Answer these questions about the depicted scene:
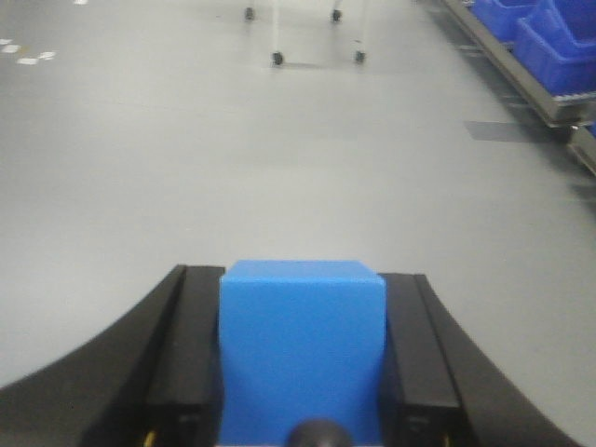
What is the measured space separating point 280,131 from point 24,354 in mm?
1139

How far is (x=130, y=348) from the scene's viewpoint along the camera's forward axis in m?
0.085

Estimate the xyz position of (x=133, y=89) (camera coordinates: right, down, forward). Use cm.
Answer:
(-62.8, -46.5, 190.3)

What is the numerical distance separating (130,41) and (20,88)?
568mm

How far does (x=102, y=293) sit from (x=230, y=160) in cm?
65.3

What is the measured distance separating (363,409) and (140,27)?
247.2 cm

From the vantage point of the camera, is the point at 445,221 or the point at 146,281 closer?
the point at 146,281

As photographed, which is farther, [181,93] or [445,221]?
[181,93]

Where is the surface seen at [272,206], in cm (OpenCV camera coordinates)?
(-4.8, 1.0, 152.9)

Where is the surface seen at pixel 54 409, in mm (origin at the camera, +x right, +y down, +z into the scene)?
(-33, 29, 66)

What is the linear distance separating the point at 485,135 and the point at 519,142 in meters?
0.143

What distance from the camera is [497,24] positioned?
6.852 feet

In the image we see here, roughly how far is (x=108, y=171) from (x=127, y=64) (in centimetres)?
70.3

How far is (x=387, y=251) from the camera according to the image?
1448 millimetres

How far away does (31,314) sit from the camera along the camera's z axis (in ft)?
3.808

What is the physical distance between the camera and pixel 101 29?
2.226m

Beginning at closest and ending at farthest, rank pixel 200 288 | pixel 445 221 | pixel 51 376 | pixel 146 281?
1. pixel 51 376
2. pixel 200 288
3. pixel 146 281
4. pixel 445 221

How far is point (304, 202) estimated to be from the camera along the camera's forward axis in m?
1.559

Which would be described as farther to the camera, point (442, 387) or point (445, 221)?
point (445, 221)

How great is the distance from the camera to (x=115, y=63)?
2.027 m

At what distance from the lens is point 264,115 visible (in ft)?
6.214

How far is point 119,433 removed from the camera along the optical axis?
0.239 feet

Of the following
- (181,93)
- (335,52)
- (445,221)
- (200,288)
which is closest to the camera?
(200,288)
